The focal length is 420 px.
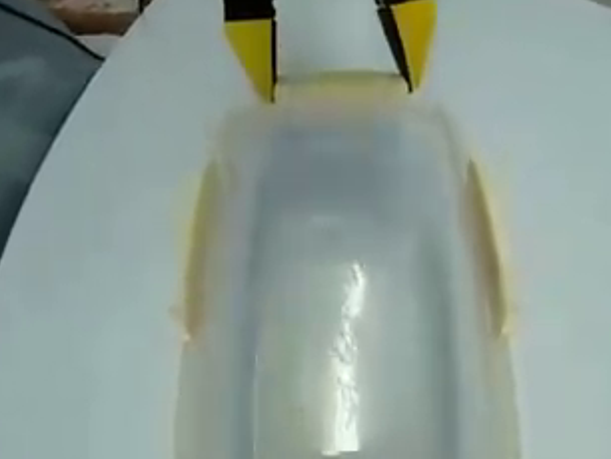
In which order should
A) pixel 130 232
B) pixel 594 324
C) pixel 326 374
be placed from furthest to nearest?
pixel 130 232 → pixel 594 324 → pixel 326 374

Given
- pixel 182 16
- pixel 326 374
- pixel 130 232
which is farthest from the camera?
pixel 182 16

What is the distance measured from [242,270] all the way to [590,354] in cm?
20.4

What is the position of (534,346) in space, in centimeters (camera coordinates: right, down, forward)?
(12.7, 6.0, 20.2)

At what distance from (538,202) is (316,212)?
0.156m

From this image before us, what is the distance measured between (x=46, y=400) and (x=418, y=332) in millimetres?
216

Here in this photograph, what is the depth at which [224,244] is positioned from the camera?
0.709 feet

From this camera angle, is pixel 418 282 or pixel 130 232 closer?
pixel 418 282

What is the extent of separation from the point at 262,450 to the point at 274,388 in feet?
0.095

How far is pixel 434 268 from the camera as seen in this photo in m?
0.204

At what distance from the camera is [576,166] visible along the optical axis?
277 millimetres

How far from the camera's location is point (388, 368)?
7.11 inches

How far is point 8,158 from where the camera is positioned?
32.0cm

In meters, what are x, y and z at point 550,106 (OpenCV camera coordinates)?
(0.209, -0.121, 0.317)

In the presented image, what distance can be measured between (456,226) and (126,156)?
0.788 ft

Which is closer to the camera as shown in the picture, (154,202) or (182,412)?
(182,412)

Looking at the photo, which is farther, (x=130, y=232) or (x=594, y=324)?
(x=130, y=232)

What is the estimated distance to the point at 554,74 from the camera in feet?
1.141

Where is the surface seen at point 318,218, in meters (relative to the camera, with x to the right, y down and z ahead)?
(0.007, -0.006, 0.221)

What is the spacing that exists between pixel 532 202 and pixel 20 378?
355mm

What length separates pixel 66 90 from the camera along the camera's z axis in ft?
1.208

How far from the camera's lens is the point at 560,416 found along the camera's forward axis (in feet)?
0.586

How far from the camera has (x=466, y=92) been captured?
32.2 cm
